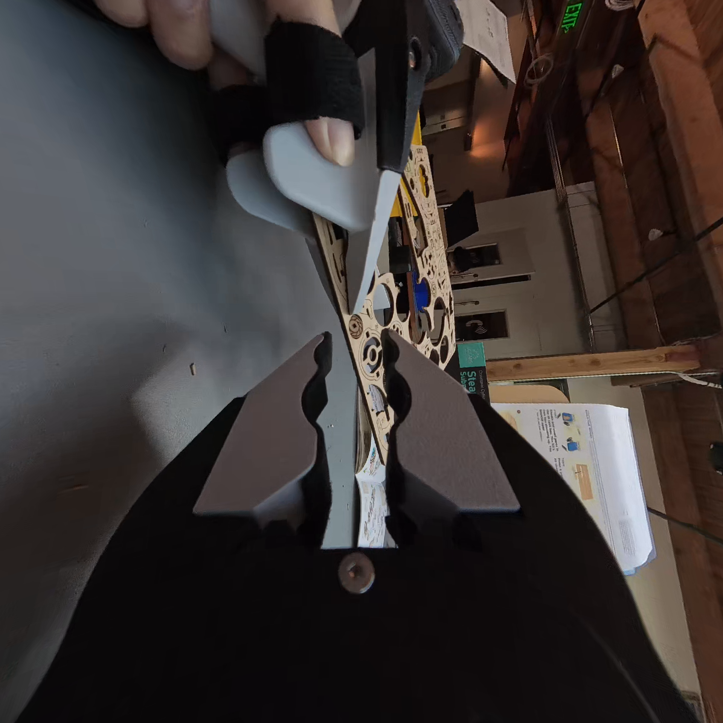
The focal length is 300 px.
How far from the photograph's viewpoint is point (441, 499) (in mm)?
65

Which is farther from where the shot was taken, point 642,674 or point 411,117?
point 411,117

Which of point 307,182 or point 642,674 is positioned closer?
point 642,674

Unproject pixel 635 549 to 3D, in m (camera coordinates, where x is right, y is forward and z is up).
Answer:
(0.487, 0.539, -0.334)

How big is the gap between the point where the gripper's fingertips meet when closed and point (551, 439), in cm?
56.5

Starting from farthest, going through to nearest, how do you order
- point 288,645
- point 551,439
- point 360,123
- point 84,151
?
point 551,439 > point 360,123 > point 84,151 > point 288,645

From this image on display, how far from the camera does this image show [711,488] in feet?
10.105

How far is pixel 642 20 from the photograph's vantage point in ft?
9.999

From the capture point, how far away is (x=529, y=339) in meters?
4.535

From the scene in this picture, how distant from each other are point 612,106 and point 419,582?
633.6cm

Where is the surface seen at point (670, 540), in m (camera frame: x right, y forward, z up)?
(3.384, 3.326, -1.959)

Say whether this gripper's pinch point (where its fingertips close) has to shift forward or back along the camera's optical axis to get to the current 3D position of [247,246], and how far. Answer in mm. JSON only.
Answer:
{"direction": "forward", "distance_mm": 20}

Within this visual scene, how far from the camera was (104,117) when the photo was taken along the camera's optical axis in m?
0.100

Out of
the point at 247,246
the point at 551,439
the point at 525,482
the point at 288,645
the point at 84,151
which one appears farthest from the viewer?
the point at 551,439

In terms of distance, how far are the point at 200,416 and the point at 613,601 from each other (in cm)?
13.5

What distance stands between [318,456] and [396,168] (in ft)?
0.390

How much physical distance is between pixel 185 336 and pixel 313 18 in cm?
11.4

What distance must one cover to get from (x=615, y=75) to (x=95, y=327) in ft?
19.483

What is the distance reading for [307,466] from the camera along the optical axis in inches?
2.84

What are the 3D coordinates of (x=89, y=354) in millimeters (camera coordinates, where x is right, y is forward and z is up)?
(-80, 89, 2)

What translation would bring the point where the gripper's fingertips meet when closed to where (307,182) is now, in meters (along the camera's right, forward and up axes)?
(-0.019, -0.038, 0.055)

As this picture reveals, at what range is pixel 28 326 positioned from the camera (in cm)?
7.6

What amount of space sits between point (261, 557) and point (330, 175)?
128 mm

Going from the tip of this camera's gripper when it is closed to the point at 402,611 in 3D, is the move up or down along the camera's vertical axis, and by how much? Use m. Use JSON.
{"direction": "down", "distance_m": 0.051}

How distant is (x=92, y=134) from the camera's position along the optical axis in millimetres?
96

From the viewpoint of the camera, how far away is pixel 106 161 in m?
0.099
